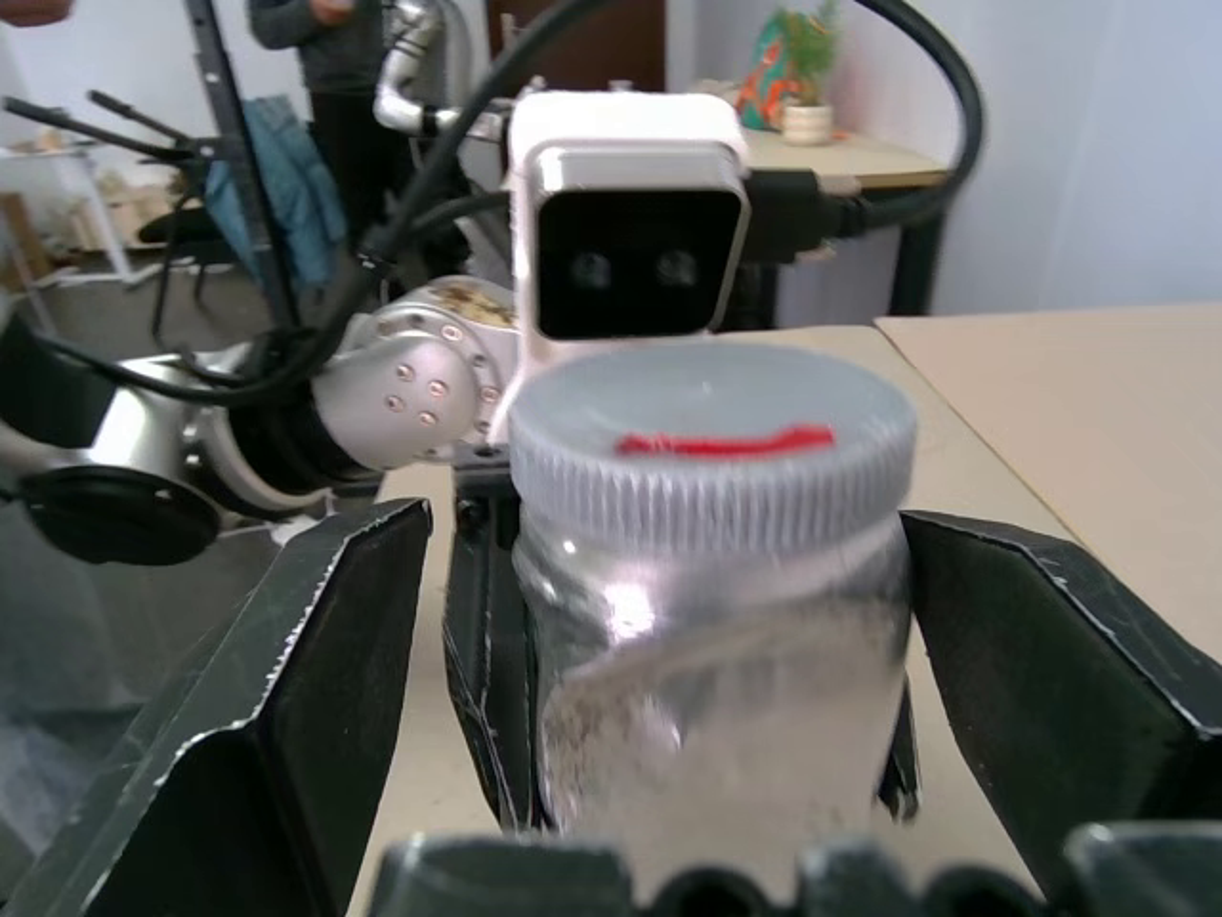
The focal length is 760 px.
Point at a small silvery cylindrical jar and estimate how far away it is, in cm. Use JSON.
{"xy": [711, 554], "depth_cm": 8.1}
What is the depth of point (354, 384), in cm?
26.7
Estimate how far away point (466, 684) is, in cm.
11.4
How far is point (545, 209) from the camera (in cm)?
13.2
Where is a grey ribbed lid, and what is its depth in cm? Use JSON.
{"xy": [795, 501], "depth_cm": 8.2}
